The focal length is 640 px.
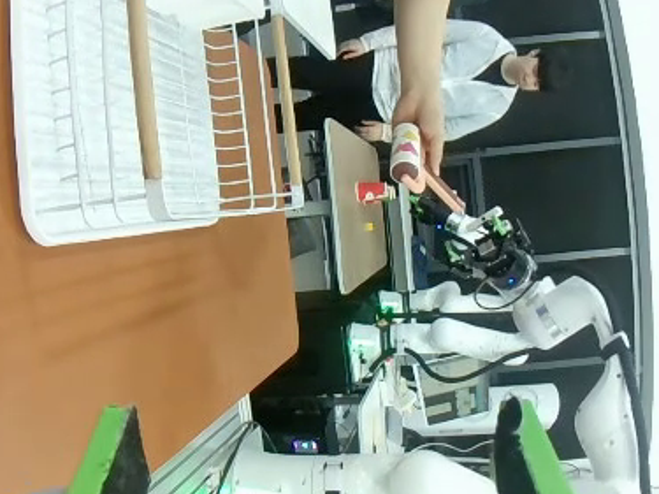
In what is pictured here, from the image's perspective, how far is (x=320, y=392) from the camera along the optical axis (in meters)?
1.943

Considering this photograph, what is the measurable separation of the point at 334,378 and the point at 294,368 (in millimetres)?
134

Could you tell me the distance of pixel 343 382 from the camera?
6.311ft

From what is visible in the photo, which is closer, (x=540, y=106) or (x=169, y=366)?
(x=169, y=366)

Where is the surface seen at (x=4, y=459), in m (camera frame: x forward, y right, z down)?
(0.418, -0.243, 0.161)

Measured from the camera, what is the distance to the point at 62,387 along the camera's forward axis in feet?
1.668

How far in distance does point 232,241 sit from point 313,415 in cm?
166.3

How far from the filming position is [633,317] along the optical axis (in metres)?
3.381

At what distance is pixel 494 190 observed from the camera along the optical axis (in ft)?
11.393

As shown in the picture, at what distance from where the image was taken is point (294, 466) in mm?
1048

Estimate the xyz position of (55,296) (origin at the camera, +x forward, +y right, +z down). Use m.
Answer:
(0.512, -0.235, 0.043)

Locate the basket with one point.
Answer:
[129, 57]

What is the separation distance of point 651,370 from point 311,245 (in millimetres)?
2107

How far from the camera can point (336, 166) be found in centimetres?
189.8

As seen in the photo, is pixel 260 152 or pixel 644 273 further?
pixel 644 273

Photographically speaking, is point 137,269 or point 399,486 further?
point 399,486

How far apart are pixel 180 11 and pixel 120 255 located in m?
0.309

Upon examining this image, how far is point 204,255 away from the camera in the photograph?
85.4 centimetres
